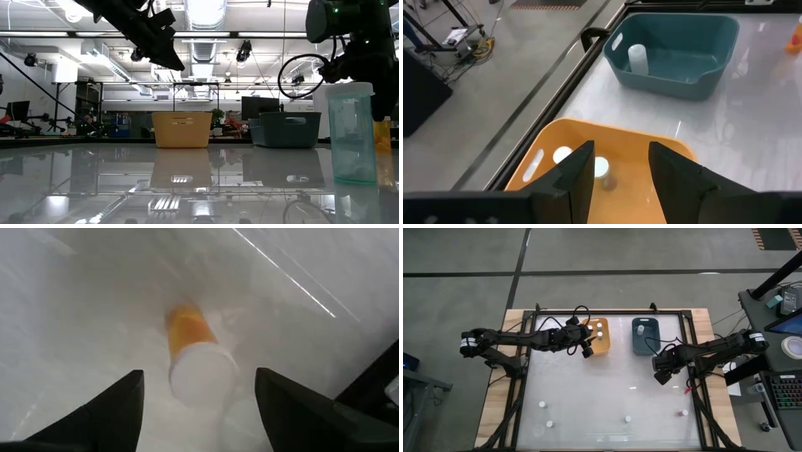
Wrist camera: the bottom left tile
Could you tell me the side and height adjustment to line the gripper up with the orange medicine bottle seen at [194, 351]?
Move the gripper 1 centimeter to the left and 2 centimeters up.
